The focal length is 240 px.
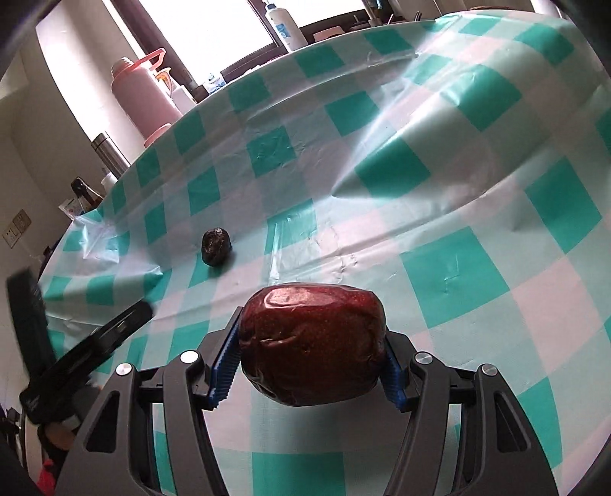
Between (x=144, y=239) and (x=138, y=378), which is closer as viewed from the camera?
(x=138, y=378)

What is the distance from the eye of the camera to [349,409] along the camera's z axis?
4.01 inches

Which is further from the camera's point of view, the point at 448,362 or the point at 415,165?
the point at 415,165

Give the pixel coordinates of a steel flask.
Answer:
[109,152]

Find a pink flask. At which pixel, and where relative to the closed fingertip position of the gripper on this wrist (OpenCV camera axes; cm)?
(141, 95), offset (-44.4, -45.7, 27.0)

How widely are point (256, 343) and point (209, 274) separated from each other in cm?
19.0

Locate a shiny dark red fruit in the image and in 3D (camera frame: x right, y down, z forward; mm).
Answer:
(311, 343), at (2, 31, 76)

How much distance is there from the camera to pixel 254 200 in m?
0.272

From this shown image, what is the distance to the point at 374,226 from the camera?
0.593 ft

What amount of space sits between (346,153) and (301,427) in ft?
0.815

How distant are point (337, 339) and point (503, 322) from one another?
3.77 inches

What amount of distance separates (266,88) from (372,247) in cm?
26.9

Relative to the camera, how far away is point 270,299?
8.9 cm

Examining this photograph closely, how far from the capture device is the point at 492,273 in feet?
0.357

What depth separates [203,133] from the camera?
0.296 m

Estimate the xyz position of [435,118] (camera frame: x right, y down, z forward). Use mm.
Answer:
(107, -113, 151)

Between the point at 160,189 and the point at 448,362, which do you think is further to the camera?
the point at 160,189

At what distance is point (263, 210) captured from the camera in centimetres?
26.6

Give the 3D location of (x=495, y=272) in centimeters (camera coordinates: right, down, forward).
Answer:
(11.4, 1.2, 10.8)

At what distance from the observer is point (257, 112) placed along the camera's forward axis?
27.3cm
